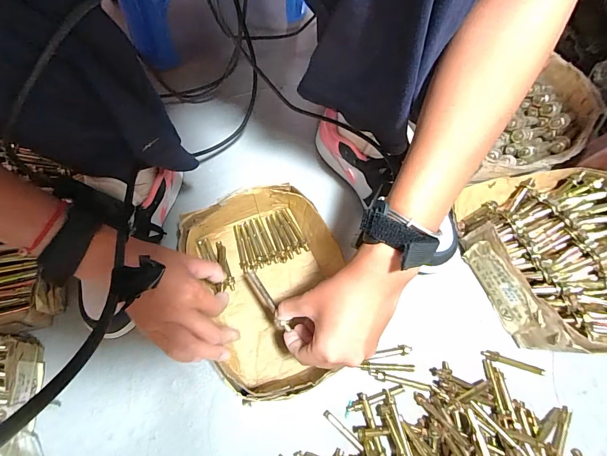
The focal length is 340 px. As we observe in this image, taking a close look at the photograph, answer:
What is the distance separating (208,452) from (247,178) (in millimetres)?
354

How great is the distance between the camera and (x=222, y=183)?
0.499 meters

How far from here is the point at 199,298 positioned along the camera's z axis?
301 millimetres

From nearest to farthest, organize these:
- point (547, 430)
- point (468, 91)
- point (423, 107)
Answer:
point (468, 91) < point (423, 107) < point (547, 430)

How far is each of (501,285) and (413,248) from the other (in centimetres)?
23.1

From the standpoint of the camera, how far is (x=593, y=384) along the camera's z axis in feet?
1.426

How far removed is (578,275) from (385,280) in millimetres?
307

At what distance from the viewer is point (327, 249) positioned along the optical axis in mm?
418

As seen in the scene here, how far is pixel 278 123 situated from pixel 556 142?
388mm

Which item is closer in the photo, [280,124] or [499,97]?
[499,97]

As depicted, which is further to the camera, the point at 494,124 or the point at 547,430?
the point at 547,430

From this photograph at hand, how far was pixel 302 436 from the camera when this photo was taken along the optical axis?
15.01 inches

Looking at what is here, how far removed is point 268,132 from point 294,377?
0.352 m

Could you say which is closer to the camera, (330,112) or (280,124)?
(330,112)

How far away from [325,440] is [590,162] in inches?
18.40

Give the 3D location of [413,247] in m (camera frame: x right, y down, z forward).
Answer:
(0.078, 0.014, 0.260)

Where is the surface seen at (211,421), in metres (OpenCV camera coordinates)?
(-0.107, 0.220, 0.379)

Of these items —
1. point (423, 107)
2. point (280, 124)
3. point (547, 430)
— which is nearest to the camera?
point (423, 107)

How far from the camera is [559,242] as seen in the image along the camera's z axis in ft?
1.457

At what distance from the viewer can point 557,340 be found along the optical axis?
1.282ft

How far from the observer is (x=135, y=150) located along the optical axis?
0.281 m

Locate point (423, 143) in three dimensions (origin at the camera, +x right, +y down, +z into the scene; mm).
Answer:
(87, -63, 266)

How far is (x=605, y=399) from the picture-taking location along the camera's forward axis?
1.405 ft
